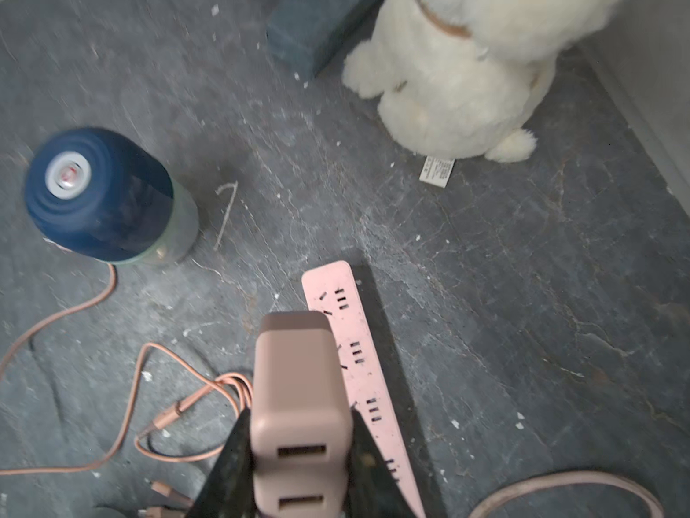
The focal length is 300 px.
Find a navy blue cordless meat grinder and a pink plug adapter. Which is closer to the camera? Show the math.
Navy blue cordless meat grinder: pixel (100, 195), depth ≈ 18.8 cm
Pink plug adapter: pixel (299, 382), depth ≈ 7.9 cm
Comparison: 7.9 < 18.8
Answer: pink plug adapter
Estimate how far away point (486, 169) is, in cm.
28.6
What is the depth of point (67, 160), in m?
0.195
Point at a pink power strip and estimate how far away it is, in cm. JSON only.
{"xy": [361, 356], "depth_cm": 24.2}
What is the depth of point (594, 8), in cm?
12.1
